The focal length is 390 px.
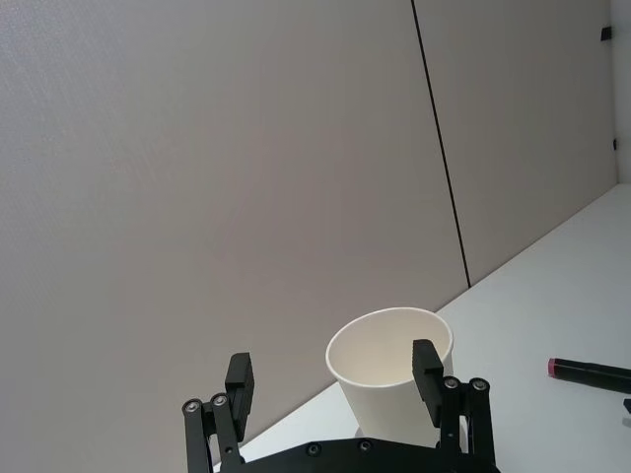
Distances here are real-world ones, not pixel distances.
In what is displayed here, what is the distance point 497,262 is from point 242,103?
417mm

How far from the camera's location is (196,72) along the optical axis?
0.323 metres

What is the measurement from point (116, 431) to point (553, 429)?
0.357 meters

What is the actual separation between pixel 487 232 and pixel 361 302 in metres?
0.222

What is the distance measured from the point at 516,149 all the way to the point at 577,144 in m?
0.154

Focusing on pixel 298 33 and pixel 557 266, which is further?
pixel 557 266

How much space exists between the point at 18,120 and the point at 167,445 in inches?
11.49

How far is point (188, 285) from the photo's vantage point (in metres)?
0.341

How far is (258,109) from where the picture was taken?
35.4 cm

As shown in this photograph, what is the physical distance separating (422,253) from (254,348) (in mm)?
232

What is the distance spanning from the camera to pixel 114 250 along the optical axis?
12.15 inches

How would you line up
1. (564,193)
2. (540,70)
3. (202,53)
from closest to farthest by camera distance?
(202,53) → (540,70) → (564,193)

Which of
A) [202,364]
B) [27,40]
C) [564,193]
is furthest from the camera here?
[564,193]

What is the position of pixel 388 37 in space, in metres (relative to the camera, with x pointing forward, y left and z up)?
(0.414, -0.076, 0.207)

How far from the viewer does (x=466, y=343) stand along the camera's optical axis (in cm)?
42.1

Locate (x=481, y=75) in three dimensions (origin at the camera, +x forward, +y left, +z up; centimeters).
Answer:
(48.9, -20.8, 19.7)

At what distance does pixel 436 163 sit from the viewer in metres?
0.471

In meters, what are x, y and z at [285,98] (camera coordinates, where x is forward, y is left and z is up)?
(0.365, 0.030, 0.125)

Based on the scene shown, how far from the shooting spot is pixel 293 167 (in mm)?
378

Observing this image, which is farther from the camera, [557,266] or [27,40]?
[557,266]

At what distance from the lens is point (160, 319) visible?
333 mm

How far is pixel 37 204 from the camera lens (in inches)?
11.00

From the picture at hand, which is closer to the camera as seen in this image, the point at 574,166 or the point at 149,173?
the point at 149,173
